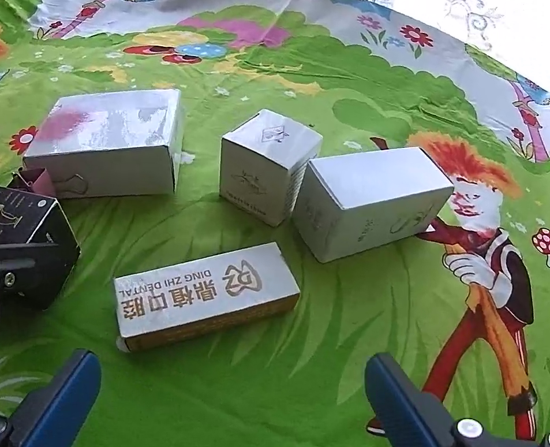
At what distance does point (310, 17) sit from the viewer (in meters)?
0.382

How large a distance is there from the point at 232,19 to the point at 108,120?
0.285 metres

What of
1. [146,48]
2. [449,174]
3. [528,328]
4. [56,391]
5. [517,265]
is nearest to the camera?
[56,391]

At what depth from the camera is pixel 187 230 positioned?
0.182 meters

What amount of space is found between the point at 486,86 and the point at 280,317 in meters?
0.376

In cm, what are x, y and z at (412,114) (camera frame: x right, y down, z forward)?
(12.9, -10.2, 30.2)

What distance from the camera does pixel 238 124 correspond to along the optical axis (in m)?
0.253

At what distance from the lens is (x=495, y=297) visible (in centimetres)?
18.8

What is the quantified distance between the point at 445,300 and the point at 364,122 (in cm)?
16.2

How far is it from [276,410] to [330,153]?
0.173 m

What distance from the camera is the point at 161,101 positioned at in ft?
0.653

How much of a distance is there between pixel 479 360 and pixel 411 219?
0.087 metres

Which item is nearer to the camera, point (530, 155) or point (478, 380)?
point (478, 380)

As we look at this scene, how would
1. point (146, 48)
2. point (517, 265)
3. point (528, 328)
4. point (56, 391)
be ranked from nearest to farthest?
point (56, 391) < point (528, 328) < point (517, 265) < point (146, 48)

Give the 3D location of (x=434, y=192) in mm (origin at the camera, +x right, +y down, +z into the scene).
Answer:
(86, -18, 178)

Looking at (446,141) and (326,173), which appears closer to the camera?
(326,173)

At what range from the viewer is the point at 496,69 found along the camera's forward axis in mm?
366

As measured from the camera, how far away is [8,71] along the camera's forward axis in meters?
0.294

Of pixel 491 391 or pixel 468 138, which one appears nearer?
pixel 491 391

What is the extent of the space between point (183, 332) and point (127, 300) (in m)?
0.027

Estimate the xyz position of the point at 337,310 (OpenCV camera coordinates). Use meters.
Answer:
(0.031, 0.042, 0.167)

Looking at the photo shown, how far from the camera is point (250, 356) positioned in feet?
0.480

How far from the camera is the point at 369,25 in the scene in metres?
0.381
